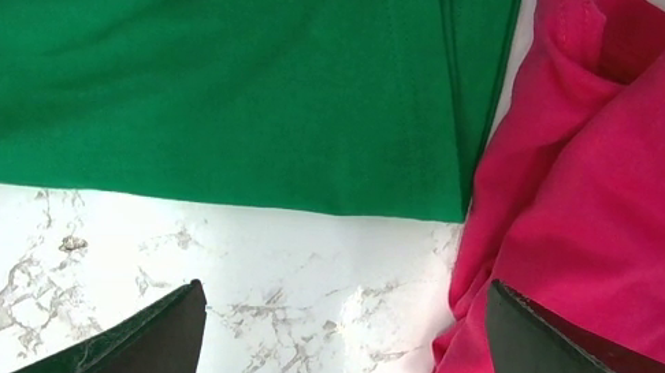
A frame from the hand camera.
Q1. For the next grasp on the crumpled magenta-red t-shirt located at <654, 168>, shift left or shift right?
A1. Right

Q2. For the next grasp on the green hem located at <188, 62>, shift left or shift right?
A2. Left

Q3. How far does the hand need to go straight ahead to be even with the crumpled magenta-red t-shirt located at <654, 168>?
A3. 53 millimetres

